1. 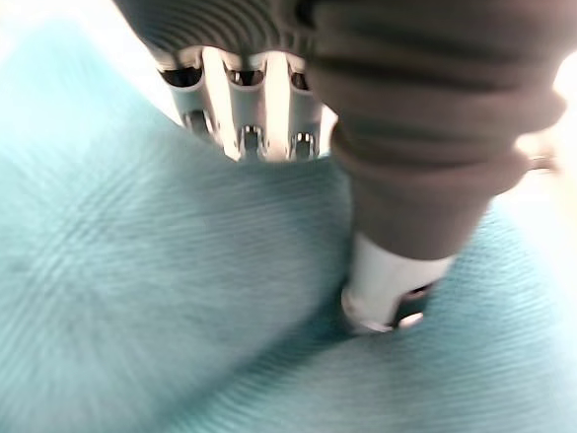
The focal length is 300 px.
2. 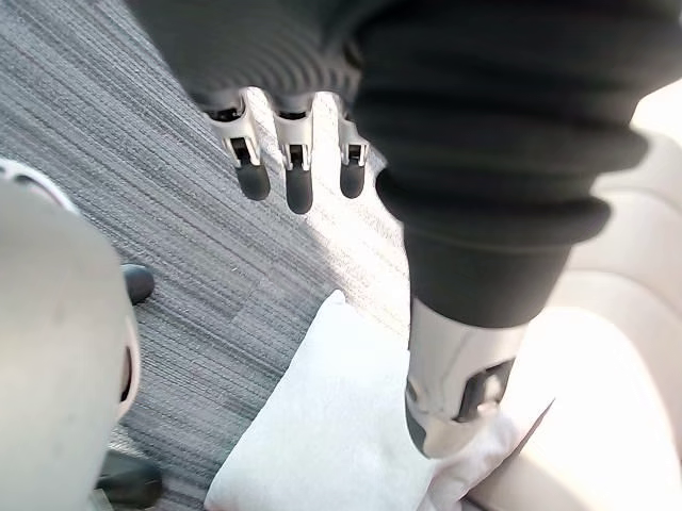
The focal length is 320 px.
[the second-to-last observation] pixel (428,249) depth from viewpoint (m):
0.079
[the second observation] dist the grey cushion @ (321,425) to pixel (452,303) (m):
0.460
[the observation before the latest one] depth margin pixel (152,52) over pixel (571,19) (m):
0.044
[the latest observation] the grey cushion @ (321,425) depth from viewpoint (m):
0.461
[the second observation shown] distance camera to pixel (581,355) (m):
0.459
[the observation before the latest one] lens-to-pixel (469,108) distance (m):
0.066
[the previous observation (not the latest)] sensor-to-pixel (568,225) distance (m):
0.116
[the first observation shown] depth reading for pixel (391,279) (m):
0.084
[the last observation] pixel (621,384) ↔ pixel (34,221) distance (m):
0.606
